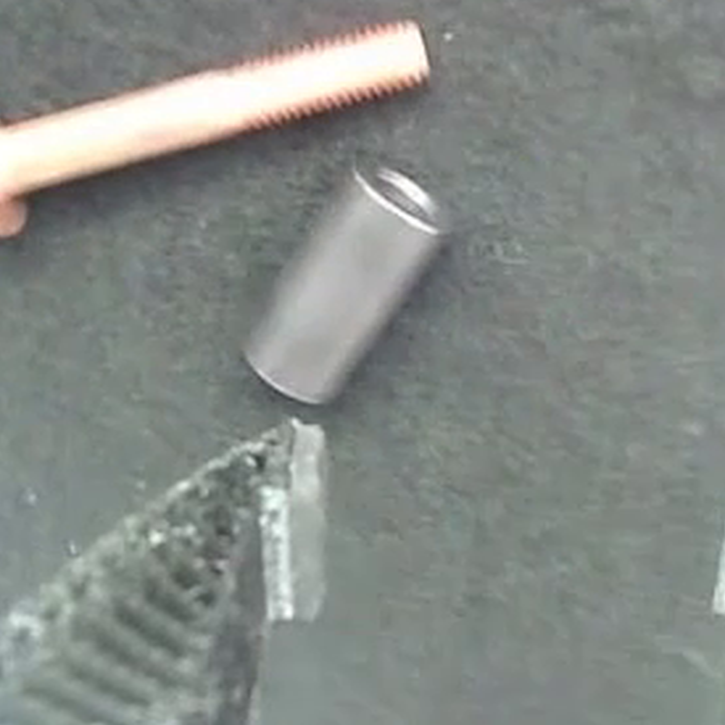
1. For someone being photographed and looking back at this camera, is the copper bolt at x=170, y=122 on their right or left? Format: JSON
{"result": "right"}
2. Is the strip of image to the left of the copper bolt at x=170, y=122 wider than the strip to its right? Format: JSON
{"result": "no"}
